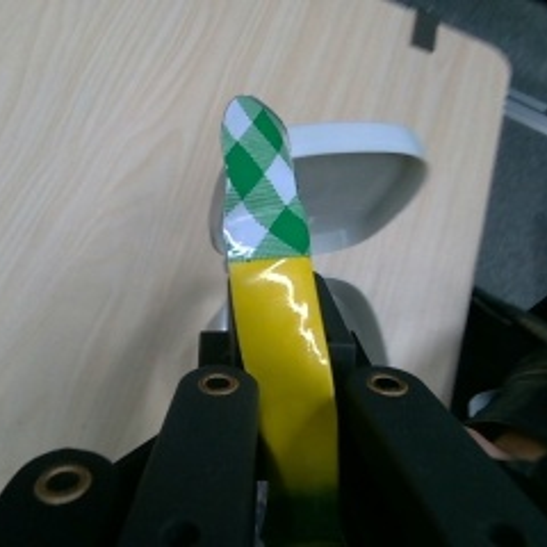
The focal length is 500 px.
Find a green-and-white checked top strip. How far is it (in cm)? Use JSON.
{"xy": [265, 222], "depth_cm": 8.8}
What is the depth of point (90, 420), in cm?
28.1
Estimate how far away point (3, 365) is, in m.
0.283
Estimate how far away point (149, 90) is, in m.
0.362
